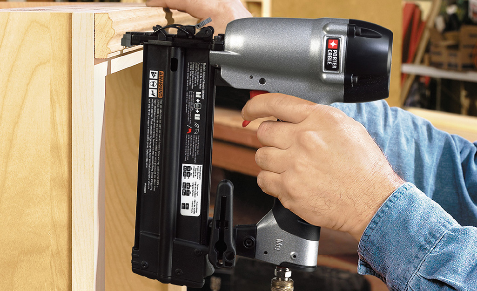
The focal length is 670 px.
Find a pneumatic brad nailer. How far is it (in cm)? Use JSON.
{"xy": [191, 134], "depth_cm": 61.2}
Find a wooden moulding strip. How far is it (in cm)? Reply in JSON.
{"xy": [130, 23], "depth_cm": 60.1}
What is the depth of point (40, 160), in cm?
55.4
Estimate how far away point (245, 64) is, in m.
0.60
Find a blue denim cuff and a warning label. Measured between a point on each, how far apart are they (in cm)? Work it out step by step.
Blue denim cuff: pixel (401, 236), depth ≈ 60.6 cm
Warning label: pixel (153, 144), depth ≈ 60.5 cm
Offset across the image ≈ 24.1 cm
Depth offset = 60.6 - 60.5 = 0.1 cm
Distance = sqrt(offset across the image^2 + depth offset^2) = sqrt(24.1^2 + 0.1^2) = 24.1 cm
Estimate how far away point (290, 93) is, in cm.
61.2
